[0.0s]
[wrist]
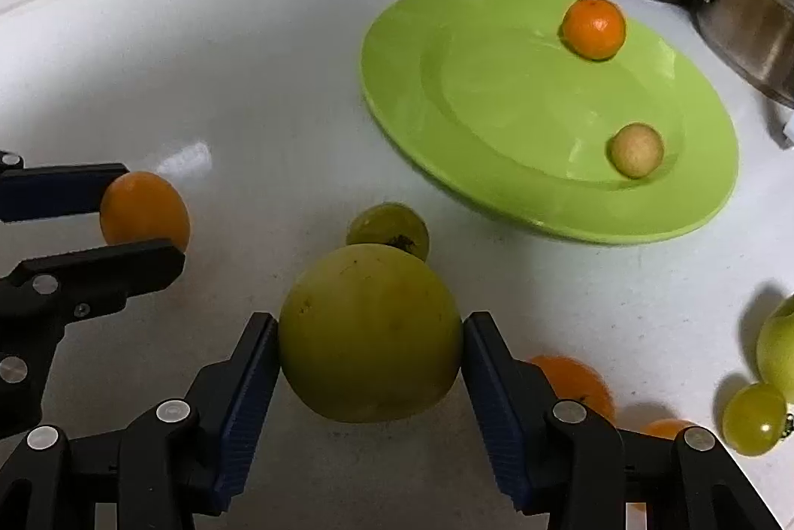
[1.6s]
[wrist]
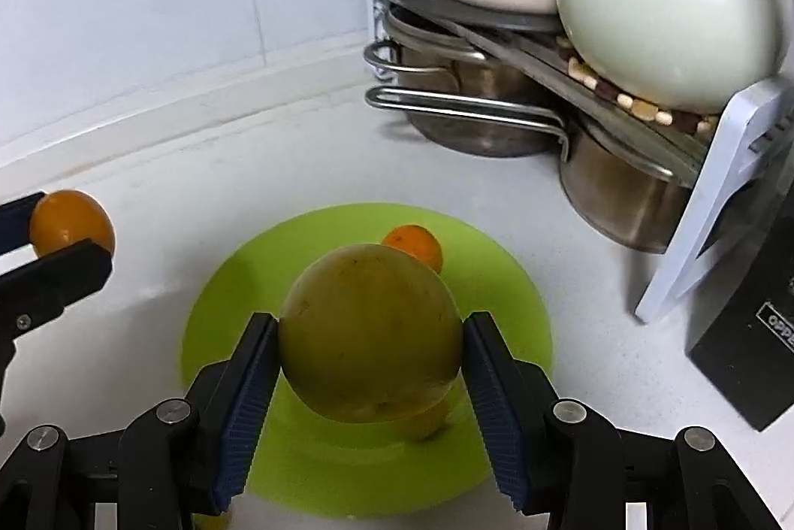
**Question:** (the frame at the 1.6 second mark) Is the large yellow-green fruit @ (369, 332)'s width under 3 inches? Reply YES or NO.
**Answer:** YES

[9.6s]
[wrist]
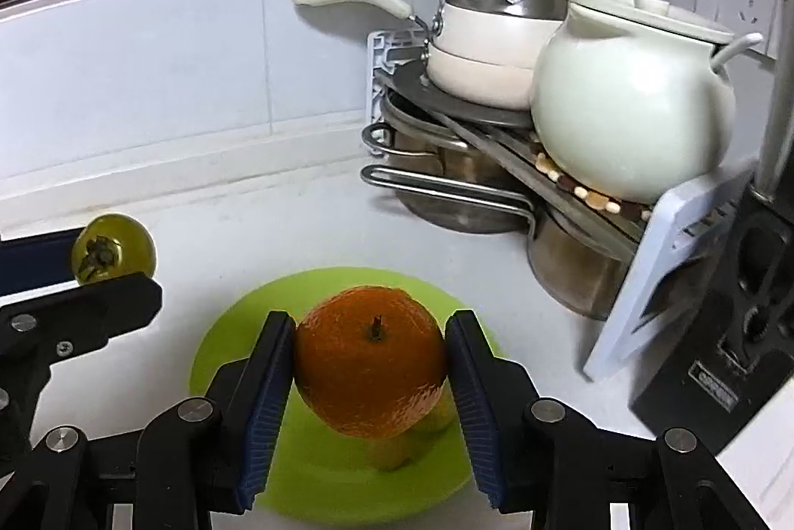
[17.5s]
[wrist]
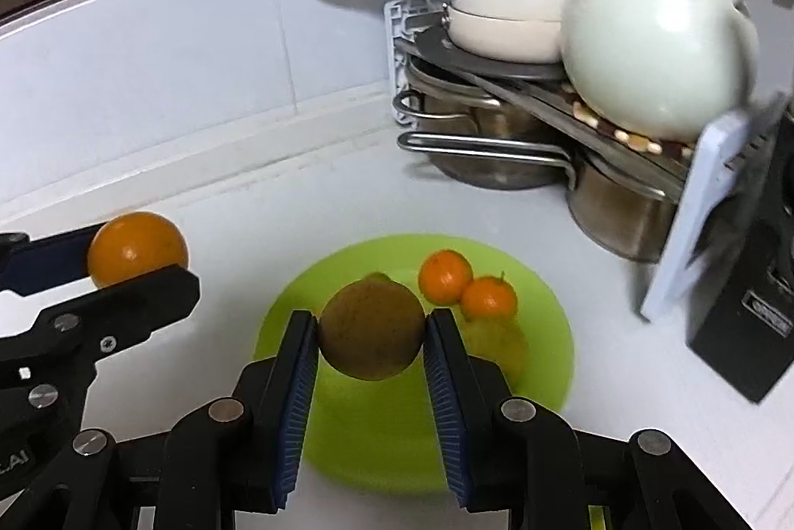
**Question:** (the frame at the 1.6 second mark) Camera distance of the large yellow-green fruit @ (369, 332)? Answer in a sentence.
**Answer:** It's roughly 4.0 inches from the lens.

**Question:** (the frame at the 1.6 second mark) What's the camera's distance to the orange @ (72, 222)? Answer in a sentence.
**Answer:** The camera is 5.1 inches from the orange @ (72, 222).

